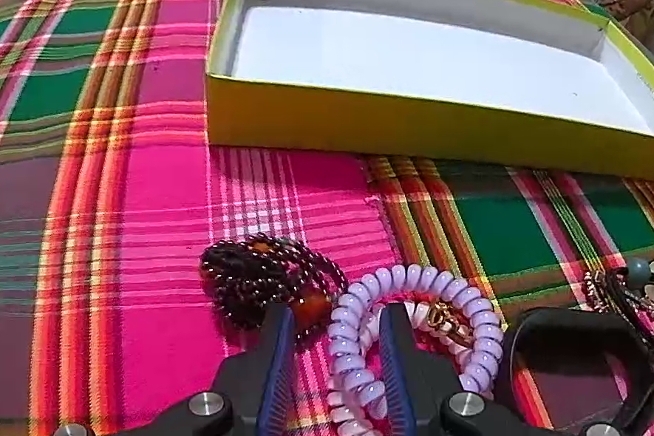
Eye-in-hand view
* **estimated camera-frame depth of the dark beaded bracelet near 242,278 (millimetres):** 133
